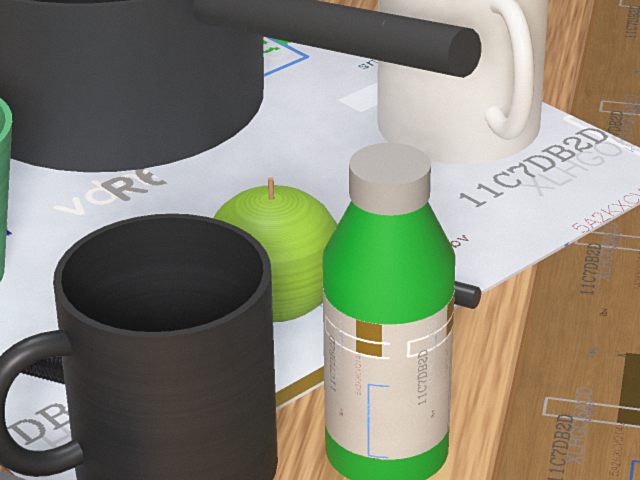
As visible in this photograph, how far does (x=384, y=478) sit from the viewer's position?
69.2 centimetres

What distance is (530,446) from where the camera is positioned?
7.029 ft

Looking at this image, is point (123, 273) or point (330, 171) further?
point (330, 171)

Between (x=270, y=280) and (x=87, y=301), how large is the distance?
0.08m

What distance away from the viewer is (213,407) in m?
0.65

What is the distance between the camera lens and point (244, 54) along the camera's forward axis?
909 mm

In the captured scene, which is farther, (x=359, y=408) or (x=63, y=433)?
(x=63, y=433)

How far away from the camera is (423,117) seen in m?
0.89

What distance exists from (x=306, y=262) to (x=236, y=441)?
117 millimetres

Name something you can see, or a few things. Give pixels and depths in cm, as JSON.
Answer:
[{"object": "mug", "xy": [477, 100], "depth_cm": 87.9}]

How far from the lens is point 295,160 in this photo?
2.966 feet

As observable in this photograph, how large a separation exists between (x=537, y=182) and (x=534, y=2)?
9.0cm

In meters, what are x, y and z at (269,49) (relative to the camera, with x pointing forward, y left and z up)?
(1.008, 0.029, 0.110)

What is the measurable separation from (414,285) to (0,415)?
0.525ft

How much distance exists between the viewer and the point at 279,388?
74.6 centimetres

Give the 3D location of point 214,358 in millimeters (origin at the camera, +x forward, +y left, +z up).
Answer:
(634, 38, -43)

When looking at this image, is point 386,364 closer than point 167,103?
Yes

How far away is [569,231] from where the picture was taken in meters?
0.84
